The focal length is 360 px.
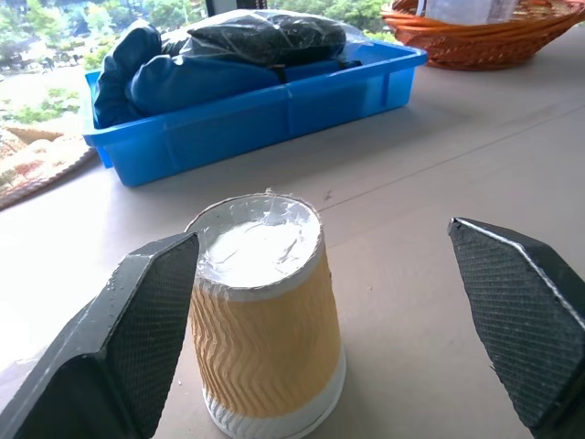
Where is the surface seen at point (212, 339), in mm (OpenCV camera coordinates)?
(-29, 43, 129)

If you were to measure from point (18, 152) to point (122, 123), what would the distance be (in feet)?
0.487

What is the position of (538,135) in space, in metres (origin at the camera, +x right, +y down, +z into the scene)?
(0.241, -0.083, 0.349)

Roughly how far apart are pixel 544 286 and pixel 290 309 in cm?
7.5

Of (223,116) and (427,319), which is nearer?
(427,319)

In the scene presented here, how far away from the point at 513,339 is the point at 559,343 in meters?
0.013

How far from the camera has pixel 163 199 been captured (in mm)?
303

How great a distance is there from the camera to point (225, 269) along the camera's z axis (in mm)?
121

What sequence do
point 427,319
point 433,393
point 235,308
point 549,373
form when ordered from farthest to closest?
point 427,319
point 433,393
point 235,308
point 549,373

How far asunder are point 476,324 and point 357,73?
13.07 inches

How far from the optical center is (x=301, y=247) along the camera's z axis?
12.7 cm

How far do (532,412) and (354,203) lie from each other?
217 mm

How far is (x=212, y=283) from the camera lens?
0.382 feet

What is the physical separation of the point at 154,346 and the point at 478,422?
0.137 m

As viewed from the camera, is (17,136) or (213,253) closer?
(213,253)

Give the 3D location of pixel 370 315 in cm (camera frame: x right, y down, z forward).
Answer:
(4.1, 5.0, 19.1)

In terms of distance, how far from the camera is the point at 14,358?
0.601 ft

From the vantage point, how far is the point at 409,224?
25.2cm

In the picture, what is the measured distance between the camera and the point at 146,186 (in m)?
0.325

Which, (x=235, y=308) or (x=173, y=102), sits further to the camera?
(x=173, y=102)

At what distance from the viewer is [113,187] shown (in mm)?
328

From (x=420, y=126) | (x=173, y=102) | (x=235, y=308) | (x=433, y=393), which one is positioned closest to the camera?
(x=235, y=308)

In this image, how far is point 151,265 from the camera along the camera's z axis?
2.83 inches
